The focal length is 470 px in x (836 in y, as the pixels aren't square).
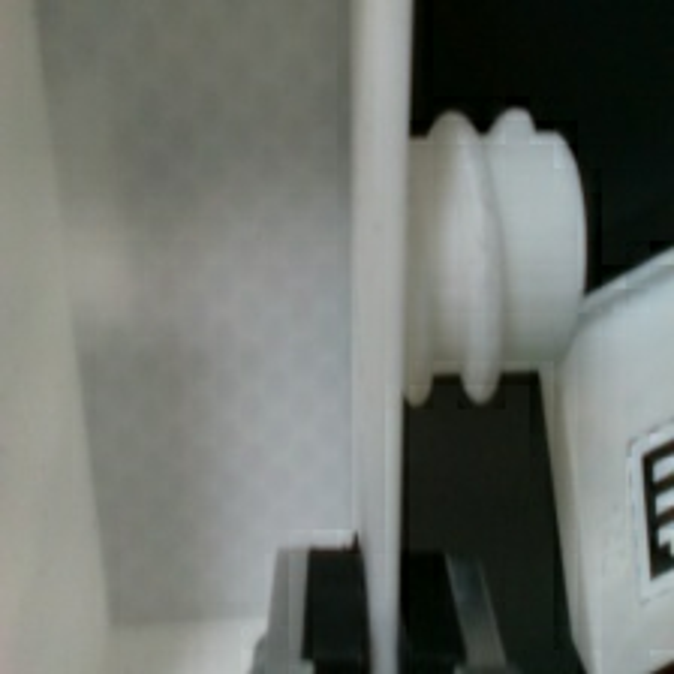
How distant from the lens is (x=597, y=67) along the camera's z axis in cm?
9.5

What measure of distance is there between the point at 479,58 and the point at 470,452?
0.049 meters

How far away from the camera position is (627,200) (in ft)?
0.329

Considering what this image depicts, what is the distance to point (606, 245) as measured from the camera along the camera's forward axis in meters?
0.102

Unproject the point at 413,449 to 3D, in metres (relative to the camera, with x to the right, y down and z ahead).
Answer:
(0.017, 0.015, 0.109)

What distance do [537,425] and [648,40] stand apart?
5.0 cm

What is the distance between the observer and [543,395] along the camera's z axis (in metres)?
0.106

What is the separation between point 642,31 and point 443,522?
71 mm

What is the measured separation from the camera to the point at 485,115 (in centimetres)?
9.6

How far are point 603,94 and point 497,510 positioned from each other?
56mm

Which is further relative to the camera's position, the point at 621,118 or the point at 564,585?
the point at 564,585

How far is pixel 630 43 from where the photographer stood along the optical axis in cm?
9.4

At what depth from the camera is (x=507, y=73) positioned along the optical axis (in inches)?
3.71

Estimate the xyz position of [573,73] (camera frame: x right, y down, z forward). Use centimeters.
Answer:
(4.6, -2.9, 9.5)

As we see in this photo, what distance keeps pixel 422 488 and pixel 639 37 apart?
0.069 meters

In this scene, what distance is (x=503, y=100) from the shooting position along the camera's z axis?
9.5cm

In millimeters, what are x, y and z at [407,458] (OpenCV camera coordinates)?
(15, 17, 110)

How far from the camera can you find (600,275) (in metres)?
0.103

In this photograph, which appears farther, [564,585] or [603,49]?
[564,585]
